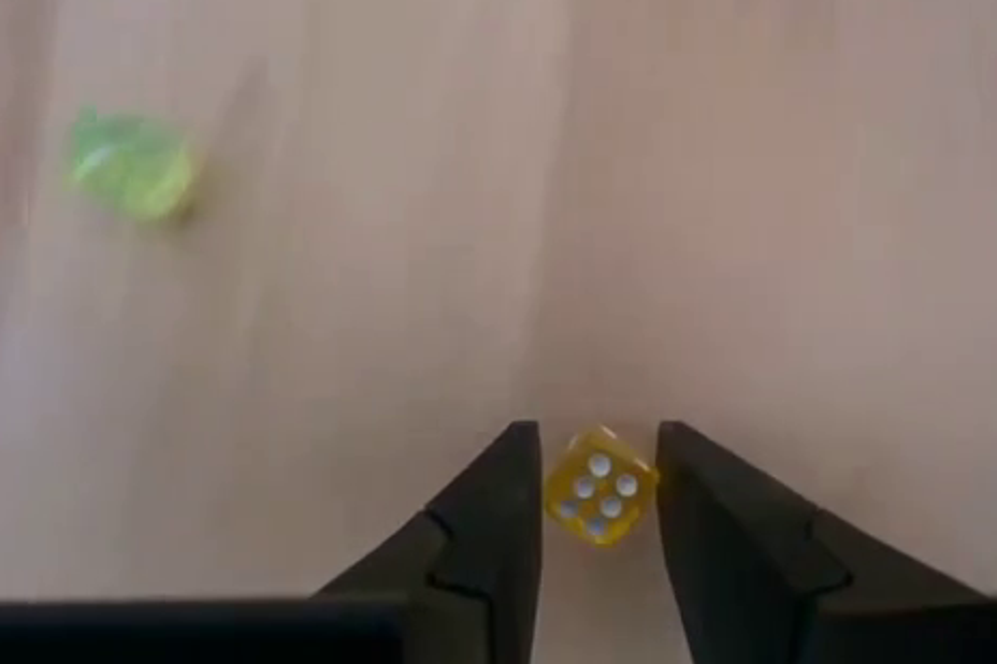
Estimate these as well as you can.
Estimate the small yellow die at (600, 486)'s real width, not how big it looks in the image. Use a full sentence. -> The physical width of the small yellow die at (600, 486) comes out to 1.5 centimeters.
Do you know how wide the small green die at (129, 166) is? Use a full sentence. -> Width-wise, the small green die at (129, 166) comes in at 1.8 centimeters.
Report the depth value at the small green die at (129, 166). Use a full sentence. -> From the lens, the small green die at (129, 166) is about 12.2 centimeters away.
